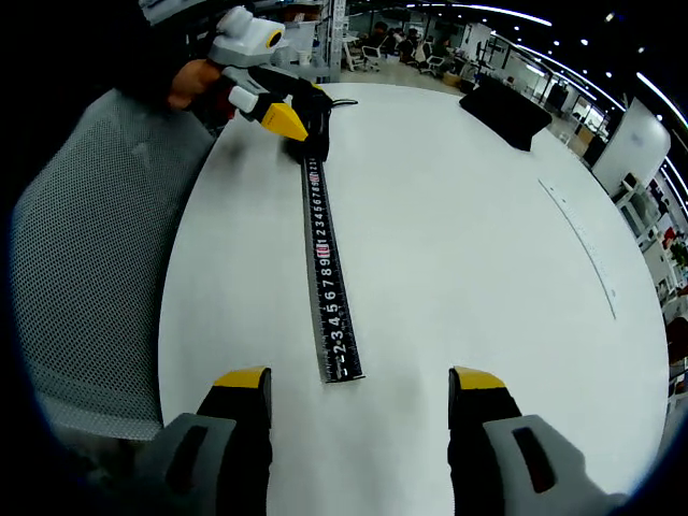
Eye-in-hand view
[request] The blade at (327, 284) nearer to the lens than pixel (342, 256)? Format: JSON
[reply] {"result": true}
